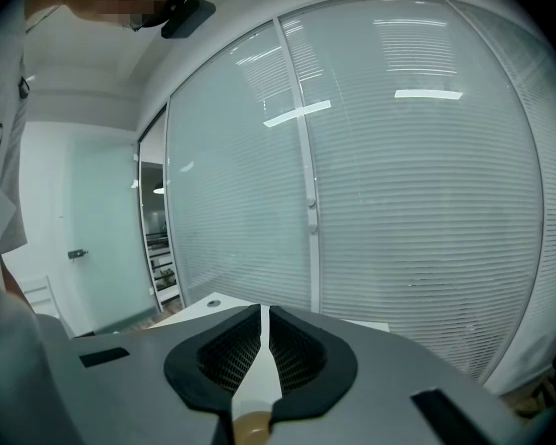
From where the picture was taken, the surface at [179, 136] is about 901 millimetres away.
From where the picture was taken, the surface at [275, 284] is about 675 millimetres away.
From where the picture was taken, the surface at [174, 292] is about 1930 millimetres away.
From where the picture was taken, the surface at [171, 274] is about 2031 millimetres away.
